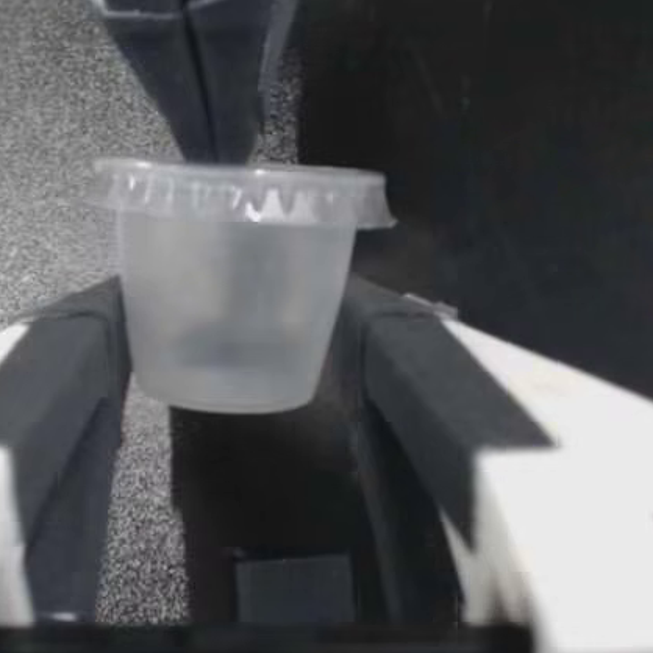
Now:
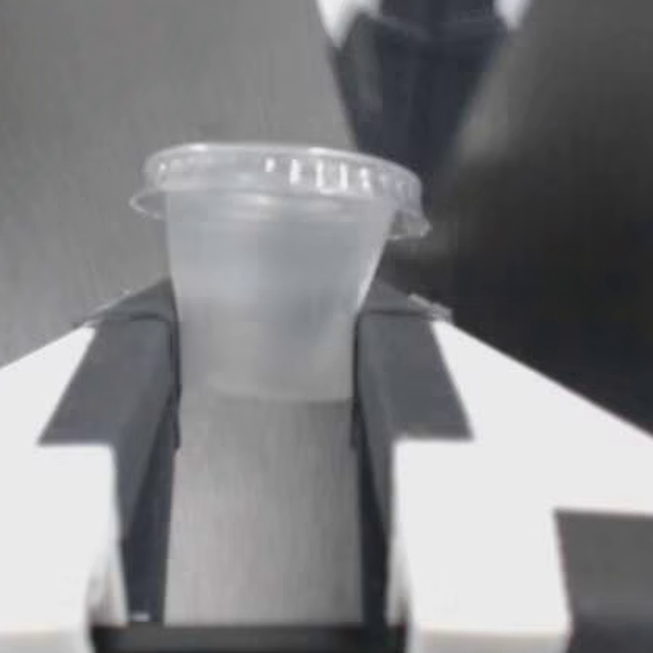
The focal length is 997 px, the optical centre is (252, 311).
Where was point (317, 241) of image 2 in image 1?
moved
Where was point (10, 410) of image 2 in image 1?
on the gripper
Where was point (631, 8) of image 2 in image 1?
out of view
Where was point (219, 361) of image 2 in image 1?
moved
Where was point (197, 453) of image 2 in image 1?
[52, 274]
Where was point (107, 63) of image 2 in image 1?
out of view
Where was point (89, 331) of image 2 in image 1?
on the gripper
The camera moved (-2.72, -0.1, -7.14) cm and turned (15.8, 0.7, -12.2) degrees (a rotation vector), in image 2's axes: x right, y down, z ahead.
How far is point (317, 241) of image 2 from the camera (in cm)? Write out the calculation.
In image 1: it moved, so can't triangulate
Depth ≈ 9.9 cm
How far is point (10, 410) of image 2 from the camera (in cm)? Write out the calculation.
In image 1: it moves with the camera, so can't triangulate
Depth ≈ 7.8 cm
